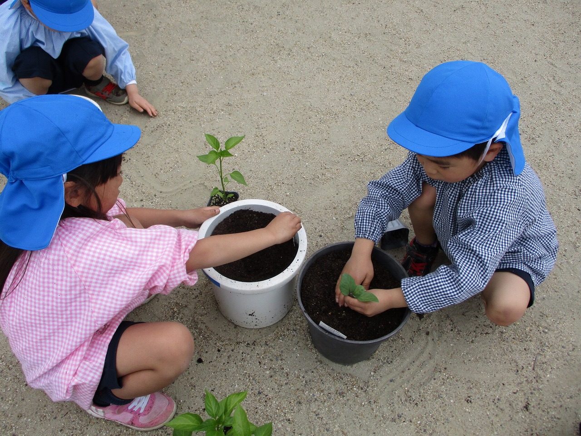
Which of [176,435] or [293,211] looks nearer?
[176,435]

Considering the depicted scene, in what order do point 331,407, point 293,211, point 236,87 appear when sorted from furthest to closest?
1. point 236,87
2. point 293,211
3. point 331,407

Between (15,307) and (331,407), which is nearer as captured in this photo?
(15,307)

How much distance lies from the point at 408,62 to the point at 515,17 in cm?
108

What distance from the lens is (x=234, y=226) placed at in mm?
1488

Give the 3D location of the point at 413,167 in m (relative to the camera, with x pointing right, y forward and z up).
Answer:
(0.46, 1.49, 0.19)

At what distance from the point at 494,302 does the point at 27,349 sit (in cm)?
145

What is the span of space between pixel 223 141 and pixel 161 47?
1.00m

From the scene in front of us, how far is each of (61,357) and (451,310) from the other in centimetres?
141

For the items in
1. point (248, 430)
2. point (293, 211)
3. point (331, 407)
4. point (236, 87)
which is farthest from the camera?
point (236, 87)

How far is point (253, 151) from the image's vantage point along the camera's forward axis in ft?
7.16

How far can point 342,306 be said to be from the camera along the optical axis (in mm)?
1387

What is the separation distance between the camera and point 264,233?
1.25m

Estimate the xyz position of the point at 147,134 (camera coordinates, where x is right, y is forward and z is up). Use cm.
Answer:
(-80, 225, 47)

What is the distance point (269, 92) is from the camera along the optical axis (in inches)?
97.0

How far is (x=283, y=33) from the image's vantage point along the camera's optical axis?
9.24 feet

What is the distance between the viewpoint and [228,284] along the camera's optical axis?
1296mm

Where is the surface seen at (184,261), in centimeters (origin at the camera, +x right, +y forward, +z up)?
(-29, 111, -12)

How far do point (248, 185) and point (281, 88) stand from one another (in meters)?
0.79

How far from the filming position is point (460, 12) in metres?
3.02

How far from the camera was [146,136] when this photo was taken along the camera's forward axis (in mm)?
2244

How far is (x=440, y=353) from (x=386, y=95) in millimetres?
1570

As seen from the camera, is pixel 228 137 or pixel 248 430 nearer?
pixel 248 430
